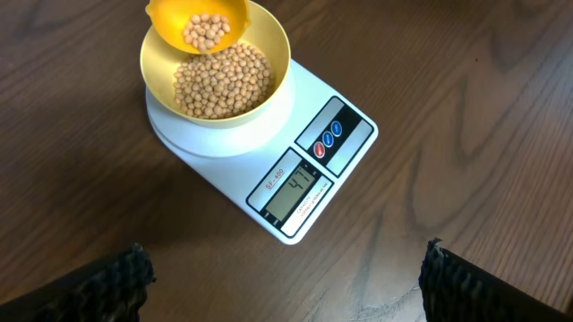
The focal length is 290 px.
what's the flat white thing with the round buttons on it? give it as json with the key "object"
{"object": "digital kitchen scale"}
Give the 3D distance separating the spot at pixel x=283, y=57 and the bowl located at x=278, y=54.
1.0 cm
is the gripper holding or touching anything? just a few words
no, nothing between its fingers
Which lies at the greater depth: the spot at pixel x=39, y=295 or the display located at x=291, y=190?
The display located at x=291, y=190
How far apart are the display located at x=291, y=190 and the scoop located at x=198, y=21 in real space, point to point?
17.1 cm
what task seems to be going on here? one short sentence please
someone seems to be weighing out chickpeas on a kitchen scale.
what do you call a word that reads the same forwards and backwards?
a palindrome
